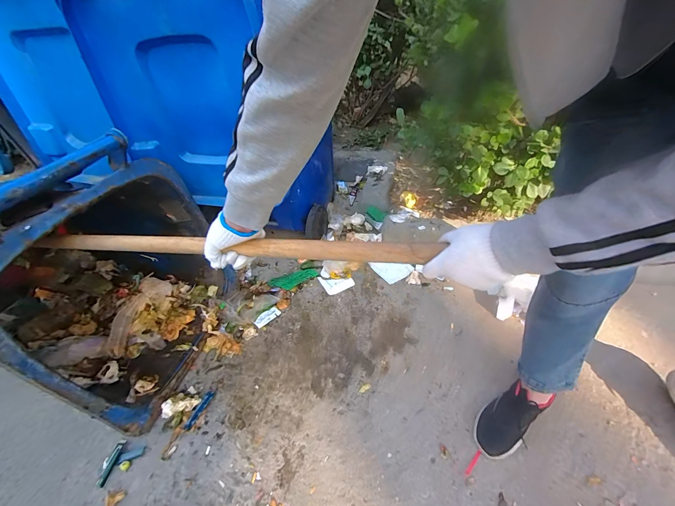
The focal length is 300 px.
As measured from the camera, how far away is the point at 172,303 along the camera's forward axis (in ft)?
3.510

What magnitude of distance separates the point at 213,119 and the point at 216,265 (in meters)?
0.644

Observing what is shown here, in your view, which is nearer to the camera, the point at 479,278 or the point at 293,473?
the point at 479,278

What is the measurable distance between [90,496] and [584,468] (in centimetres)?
118.1

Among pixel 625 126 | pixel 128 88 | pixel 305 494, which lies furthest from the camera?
pixel 128 88

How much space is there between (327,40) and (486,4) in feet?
2.299

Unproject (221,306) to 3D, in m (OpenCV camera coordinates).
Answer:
(-0.413, 0.189, 1.058)

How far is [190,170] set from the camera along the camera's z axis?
1.036m

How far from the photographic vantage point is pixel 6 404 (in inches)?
37.57

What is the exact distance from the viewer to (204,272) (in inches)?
45.04

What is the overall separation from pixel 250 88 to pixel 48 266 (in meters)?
1.191

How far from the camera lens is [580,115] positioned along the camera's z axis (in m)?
0.420

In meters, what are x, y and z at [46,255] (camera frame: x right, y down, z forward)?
(-1.009, 0.008, 1.043)

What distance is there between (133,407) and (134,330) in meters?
0.303

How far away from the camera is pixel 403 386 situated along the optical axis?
2.831 feet

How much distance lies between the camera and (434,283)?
3.713 ft

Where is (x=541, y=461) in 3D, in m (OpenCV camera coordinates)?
(0.481, 0.490, 0.687)

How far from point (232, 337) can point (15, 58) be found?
1225 millimetres

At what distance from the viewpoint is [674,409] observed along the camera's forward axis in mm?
730

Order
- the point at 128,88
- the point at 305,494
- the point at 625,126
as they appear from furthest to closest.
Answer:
the point at 128,88
the point at 305,494
the point at 625,126

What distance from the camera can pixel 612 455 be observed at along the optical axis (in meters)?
0.691

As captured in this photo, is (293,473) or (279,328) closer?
(293,473)

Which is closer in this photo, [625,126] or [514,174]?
[625,126]
